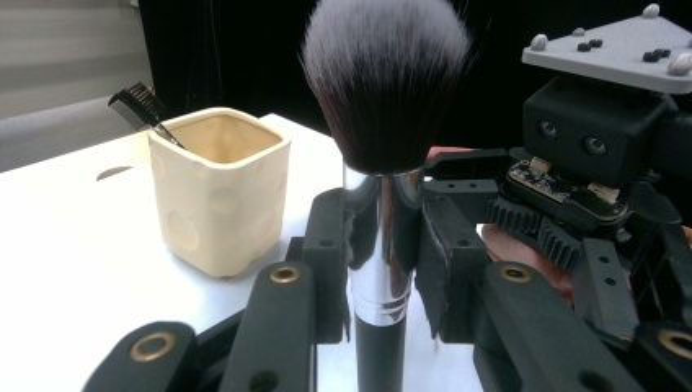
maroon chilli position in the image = not in the image
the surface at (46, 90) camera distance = 126.0 cm
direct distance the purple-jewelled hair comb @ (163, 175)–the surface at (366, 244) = not in frame
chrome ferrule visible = yes
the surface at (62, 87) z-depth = 130.2 cm
